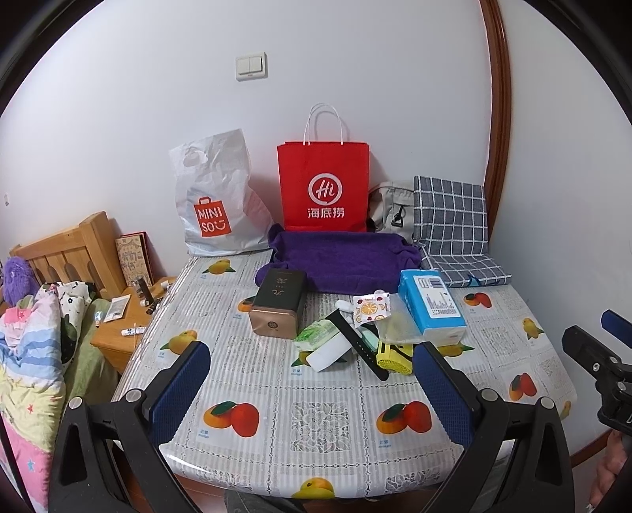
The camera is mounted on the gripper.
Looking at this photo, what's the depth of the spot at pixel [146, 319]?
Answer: 26.1 in
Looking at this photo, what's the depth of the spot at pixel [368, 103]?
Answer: 21.9 in
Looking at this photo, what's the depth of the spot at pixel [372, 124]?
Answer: 23.3 in
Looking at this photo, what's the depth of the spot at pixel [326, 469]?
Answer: 9.1 in
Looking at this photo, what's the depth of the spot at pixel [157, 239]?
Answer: 30.8 in
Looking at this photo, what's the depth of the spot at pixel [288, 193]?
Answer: 23.5 in
